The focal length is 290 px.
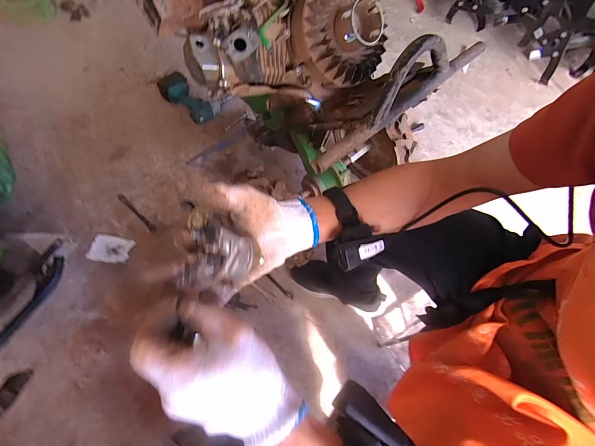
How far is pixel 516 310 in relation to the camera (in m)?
0.439

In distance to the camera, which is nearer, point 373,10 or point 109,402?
point 373,10

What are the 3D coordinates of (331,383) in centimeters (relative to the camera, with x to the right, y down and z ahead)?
(9.1, 42.6, 76.3)

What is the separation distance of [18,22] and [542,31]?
2478 mm

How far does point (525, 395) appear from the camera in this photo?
1.208 ft

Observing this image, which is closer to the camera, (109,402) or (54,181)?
(109,402)

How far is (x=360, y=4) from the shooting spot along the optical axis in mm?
457

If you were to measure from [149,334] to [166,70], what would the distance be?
1.446m

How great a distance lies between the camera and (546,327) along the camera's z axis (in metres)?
0.398

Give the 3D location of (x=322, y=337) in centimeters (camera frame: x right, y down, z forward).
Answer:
(7.1, 32.9, 82.7)

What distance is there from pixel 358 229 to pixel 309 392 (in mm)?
587

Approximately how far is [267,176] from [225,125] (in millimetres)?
335

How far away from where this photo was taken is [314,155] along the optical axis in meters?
0.818

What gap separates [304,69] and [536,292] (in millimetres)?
521

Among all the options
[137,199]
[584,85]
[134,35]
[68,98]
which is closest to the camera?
[584,85]

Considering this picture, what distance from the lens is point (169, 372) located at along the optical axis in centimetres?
22.2

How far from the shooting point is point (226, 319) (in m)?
0.268

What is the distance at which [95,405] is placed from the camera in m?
0.715

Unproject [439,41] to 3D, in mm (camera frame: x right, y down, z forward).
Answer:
(199, -254, 403)

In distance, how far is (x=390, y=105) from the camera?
0.413 metres

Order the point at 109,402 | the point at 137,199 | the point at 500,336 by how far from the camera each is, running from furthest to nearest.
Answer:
the point at 137,199 → the point at 109,402 → the point at 500,336

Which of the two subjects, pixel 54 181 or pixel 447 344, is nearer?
pixel 447 344

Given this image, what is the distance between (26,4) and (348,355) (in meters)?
2.142
